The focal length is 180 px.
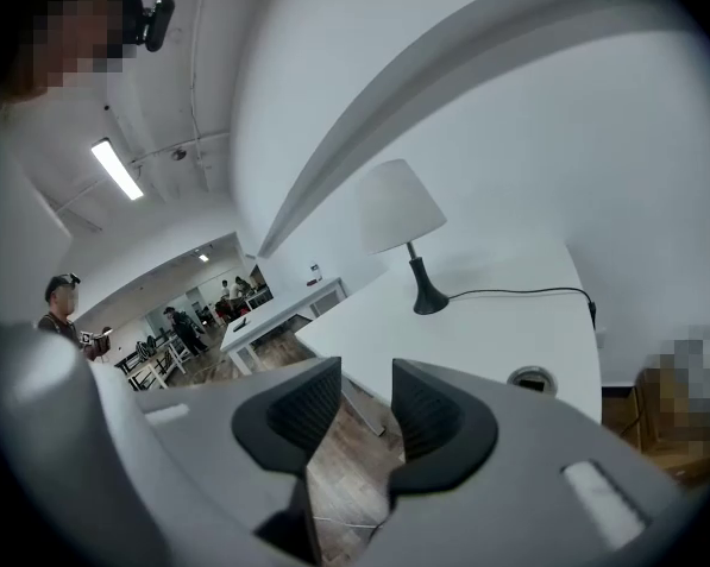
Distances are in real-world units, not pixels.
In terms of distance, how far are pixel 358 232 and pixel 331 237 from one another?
30.4cm

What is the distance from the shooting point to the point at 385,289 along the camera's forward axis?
0.71 meters

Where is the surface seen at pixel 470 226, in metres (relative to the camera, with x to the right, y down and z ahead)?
(0.410, -0.201, 0.546)

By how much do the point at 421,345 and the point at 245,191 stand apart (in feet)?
8.38

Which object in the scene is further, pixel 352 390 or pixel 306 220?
pixel 306 220

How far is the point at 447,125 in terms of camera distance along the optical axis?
0.42 metres

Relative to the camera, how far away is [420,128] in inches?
19.25

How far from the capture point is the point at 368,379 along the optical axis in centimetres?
31.6

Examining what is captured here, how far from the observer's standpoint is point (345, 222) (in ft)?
3.47

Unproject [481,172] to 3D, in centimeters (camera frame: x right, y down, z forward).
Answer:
(39.7, -34.9, 43.0)

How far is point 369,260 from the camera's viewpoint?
1066mm

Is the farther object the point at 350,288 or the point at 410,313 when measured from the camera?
the point at 350,288

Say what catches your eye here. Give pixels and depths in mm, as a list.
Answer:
- lamp (402,210): 322 mm

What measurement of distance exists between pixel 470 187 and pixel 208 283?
559.8cm

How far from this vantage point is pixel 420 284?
1.413 ft

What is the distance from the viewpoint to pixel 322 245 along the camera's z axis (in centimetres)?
139.9

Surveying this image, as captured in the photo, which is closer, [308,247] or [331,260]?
[331,260]

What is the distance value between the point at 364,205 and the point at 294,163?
839 mm
